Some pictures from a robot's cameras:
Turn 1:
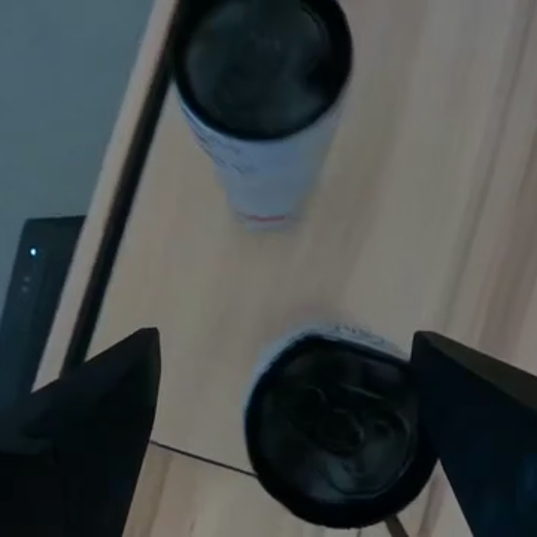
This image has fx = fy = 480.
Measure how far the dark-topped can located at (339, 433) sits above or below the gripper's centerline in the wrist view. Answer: down: 32mm
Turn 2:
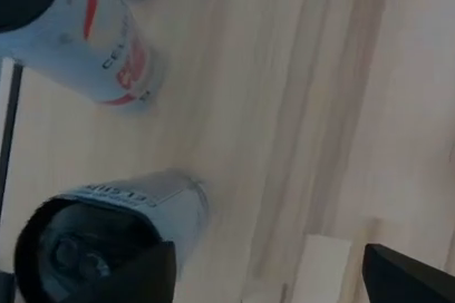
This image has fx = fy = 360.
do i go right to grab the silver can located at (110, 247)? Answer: no
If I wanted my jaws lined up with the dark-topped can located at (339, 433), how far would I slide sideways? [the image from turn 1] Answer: right: 13mm
